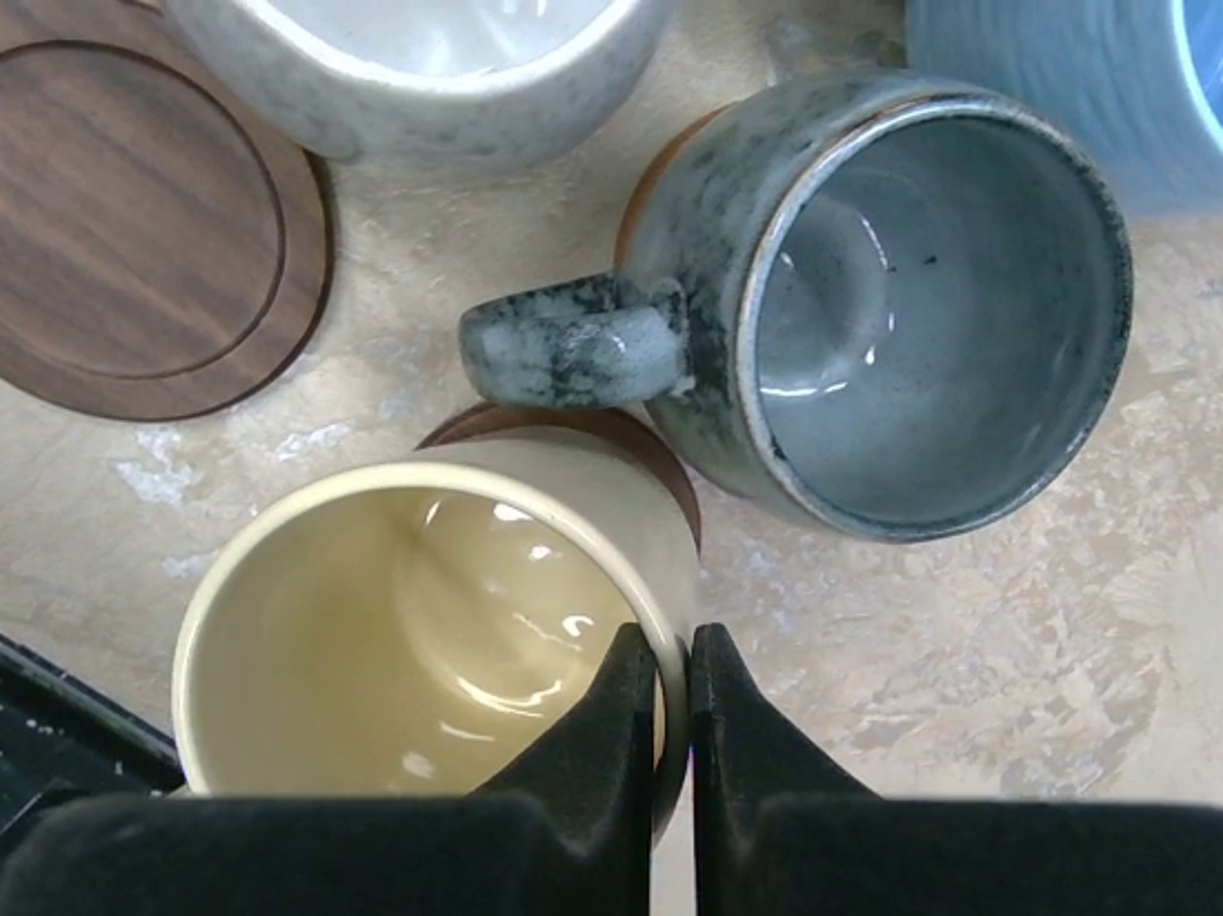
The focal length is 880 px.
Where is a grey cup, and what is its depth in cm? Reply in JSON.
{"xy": [861, 310], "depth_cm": 23.4}
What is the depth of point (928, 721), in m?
0.313
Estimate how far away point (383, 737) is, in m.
0.173
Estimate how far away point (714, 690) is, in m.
0.108
